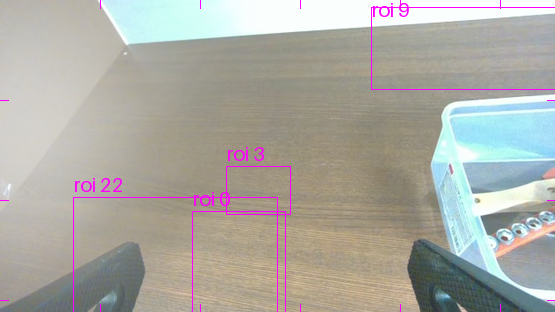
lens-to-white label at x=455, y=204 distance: 27cm
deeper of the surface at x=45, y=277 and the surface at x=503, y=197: the surface at x=45, y=277
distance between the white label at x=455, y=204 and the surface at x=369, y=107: 21cm
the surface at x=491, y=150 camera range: 34cm
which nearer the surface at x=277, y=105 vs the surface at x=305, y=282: the surface at x=305, y=282
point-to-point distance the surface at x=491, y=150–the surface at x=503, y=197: 7cm
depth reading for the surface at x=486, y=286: 6cm
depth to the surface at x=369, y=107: 44cm
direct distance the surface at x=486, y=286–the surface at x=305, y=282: 27cm
